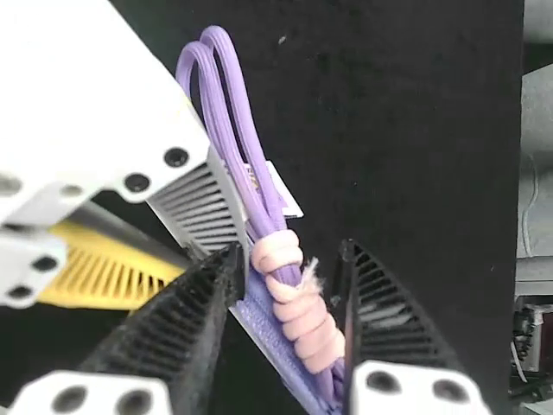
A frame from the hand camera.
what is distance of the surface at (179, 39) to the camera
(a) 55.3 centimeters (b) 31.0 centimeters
b
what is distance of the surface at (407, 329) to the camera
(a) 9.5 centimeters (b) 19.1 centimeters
a
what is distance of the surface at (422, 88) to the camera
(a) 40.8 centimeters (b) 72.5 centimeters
a
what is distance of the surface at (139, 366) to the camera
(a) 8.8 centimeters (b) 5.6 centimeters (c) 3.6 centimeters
a
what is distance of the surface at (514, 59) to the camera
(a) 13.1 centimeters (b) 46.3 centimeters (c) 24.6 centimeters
b
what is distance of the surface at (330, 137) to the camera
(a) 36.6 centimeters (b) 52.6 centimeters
a
